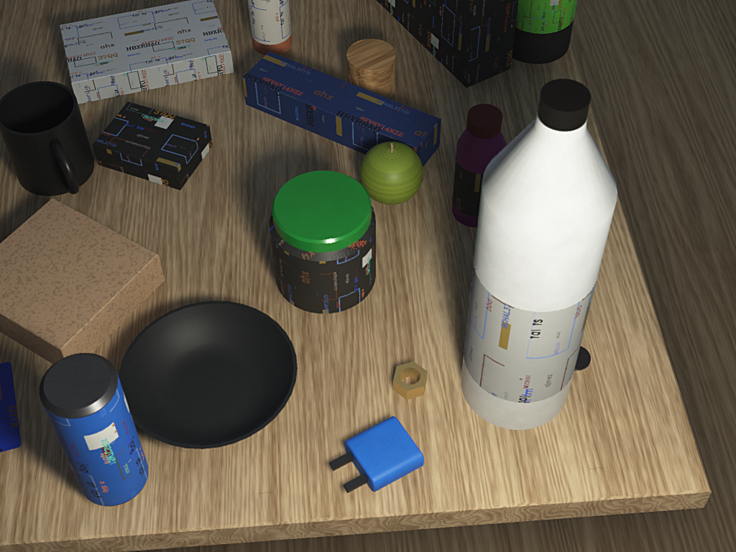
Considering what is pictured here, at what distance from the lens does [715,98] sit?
2.129m

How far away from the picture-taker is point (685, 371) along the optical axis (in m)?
1.714

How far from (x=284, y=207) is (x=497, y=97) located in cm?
33.0

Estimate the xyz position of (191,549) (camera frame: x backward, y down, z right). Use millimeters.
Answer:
(-1527, 391, -253)

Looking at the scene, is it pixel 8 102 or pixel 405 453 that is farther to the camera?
pixel 8 102

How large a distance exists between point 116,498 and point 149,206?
1.027 ft

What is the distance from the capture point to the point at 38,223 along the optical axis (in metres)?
0.945

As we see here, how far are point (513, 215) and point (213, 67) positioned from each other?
1.771 ft

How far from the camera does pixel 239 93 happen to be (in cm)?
111.0

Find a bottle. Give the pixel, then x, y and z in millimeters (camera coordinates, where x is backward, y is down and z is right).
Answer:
(475, 160), at (-925, -100, 93)

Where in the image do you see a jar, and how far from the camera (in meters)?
(323,241), 0.853 meters

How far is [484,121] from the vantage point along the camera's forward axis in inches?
35.68

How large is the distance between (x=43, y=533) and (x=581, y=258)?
44.5 cm

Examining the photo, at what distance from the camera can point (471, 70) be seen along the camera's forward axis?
1.096m

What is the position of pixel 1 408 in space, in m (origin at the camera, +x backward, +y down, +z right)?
(-0.867, 0.108, -0.297)

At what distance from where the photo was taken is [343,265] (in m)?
0.875

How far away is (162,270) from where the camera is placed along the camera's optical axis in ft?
3.082

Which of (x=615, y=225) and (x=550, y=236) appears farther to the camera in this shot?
(x=615, y=225)

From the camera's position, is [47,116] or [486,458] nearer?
[486,458]
